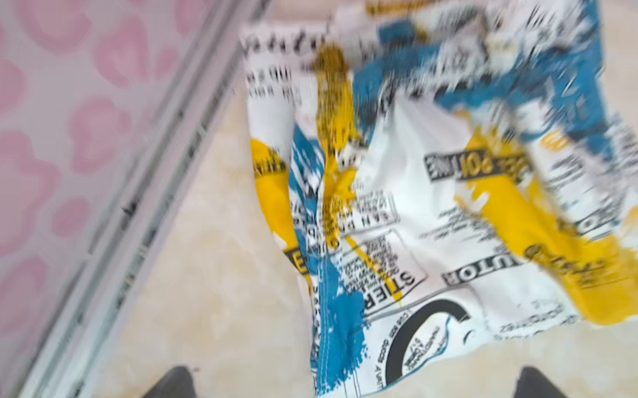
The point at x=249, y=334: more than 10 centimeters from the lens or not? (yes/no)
Yes
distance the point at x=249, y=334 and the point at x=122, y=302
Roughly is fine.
10 centimeters
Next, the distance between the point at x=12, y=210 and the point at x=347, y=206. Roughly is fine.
22 centimeters
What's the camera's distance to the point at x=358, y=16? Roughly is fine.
31 centimeters
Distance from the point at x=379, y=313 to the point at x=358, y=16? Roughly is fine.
22 centimeters
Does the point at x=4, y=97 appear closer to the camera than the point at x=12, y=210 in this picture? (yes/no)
Yes
